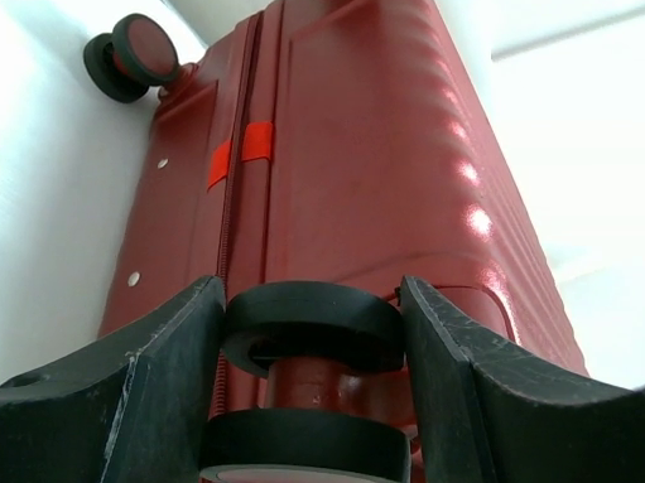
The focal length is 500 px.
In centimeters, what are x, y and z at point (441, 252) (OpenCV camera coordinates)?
(4.6, 0.4, 18.8)

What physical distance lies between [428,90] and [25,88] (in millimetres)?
252

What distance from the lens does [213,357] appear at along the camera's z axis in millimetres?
130

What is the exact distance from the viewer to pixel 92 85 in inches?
14.55

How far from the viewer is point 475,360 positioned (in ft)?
0.271

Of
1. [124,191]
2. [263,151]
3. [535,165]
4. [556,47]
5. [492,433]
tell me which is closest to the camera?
[492,433]

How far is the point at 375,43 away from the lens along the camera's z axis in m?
0.280

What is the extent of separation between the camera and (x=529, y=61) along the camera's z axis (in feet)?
2.179

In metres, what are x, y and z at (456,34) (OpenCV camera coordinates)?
(0.171, -0.264, 0.620)

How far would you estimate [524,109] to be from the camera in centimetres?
72.4

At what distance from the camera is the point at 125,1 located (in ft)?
1.465

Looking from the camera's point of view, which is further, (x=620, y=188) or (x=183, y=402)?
(x=620, y=188)

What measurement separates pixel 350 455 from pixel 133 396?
55 mm

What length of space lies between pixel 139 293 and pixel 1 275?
0.068m

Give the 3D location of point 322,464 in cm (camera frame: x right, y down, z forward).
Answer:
(0.0, 5.0, 11.1)

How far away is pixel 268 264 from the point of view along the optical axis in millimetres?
227

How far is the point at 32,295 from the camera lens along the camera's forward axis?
0.268 metres

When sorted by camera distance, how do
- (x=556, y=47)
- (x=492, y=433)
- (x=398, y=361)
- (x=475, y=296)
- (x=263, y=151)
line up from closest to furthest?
(x=492, y=433) → (x=398, y=361) → (x=475, y=296) → (x=263, y=151) → (x=556, y=47)

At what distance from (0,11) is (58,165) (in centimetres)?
10.8

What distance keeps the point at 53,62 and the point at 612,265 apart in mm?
1034

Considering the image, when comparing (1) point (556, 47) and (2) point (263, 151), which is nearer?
(2) point (263, 151)

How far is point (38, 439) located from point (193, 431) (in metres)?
0.061

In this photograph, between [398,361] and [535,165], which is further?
[535,165]
